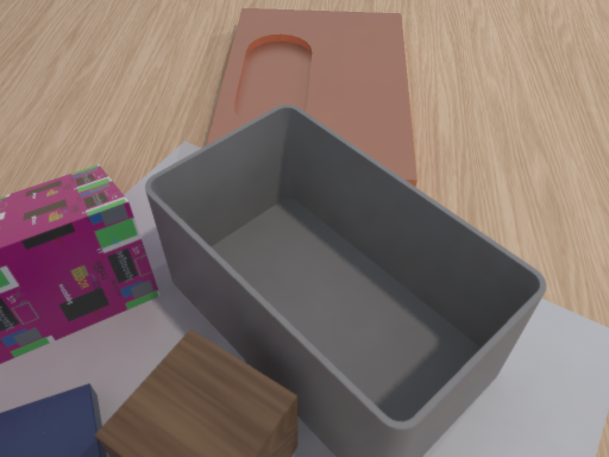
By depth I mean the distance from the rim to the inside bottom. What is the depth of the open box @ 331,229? 6.7 centimetres.
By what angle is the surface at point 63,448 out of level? 0°.
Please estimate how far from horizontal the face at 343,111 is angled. 0°.
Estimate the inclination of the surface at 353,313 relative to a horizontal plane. 0°.
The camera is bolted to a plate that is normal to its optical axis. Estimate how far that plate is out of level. 41°.
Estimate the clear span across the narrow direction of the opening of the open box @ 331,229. 8.5 centimetres.
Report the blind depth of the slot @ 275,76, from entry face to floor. 0.6 centimetres.
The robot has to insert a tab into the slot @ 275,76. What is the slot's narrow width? 4.9 centimetres.
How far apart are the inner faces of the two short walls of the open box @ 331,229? 15.1 centimetres.
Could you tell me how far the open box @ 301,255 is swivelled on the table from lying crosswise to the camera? 47°.
